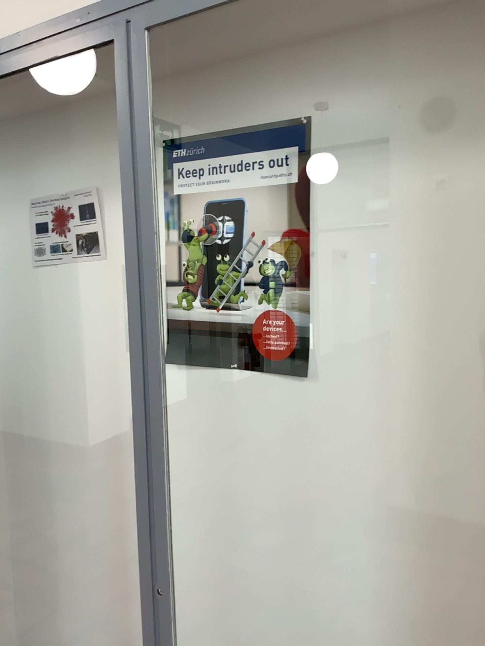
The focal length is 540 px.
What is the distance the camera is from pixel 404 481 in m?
1.18

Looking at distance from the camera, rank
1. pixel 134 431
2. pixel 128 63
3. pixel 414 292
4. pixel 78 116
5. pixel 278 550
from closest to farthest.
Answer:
pixel 128 63 < pixel 134 431 < pixel 414 292 < pixel 278 550 < pixel 78 116

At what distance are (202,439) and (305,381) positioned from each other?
0.35 m

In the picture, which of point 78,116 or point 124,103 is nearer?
point 124,103

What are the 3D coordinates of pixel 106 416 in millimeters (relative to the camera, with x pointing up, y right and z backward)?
(-304, -409, -1625)

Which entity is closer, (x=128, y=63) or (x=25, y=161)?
(x=128, y=63)

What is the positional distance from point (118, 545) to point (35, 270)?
2.95 ft

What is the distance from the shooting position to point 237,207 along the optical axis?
1.33 m

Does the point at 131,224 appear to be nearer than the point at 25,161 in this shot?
Yes

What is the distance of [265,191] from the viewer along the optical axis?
50.5 inches

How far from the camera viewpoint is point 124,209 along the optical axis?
101 cm

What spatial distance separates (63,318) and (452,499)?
120cm

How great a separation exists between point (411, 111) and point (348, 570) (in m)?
1.03

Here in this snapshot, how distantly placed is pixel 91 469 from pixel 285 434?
2.30 feet

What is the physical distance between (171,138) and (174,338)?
0.53 m

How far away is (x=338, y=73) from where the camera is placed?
3.84 ft

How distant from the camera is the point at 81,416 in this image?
5.47ft

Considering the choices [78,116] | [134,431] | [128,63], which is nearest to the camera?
[128,63]

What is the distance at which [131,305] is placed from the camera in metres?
1.01

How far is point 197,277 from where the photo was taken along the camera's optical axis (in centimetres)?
141

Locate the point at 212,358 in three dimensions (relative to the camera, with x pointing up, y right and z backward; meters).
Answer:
(-0.11, -0.08, -1.40)

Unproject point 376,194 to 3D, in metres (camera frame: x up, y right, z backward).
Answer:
(0.26, 0.29, -1.15)

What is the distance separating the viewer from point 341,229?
3.94 feet
